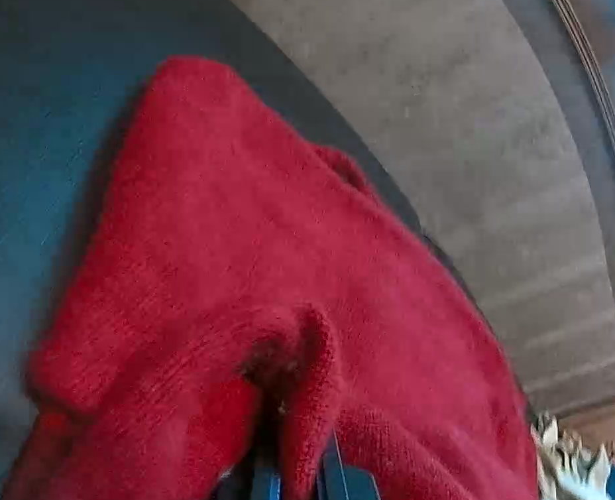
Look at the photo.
Looking at this photo, what's the depth of the point at 437,61? [centimetres] -> About 52.5 centimetres.
Now determine: the red sweater at 252,260 or the point at 570,487, which is farther from the camera? -> The more distant is the point at 570,487.
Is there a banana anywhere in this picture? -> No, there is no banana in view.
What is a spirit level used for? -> Checking whether a surface is level or upright
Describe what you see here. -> A red knitted garment or cloth lies bunched up on a dark surface with a curved edge, with a greyish area beyond it and something pale and leaf-like in the lower right corner.
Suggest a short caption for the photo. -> Red knitwear on a dark surface
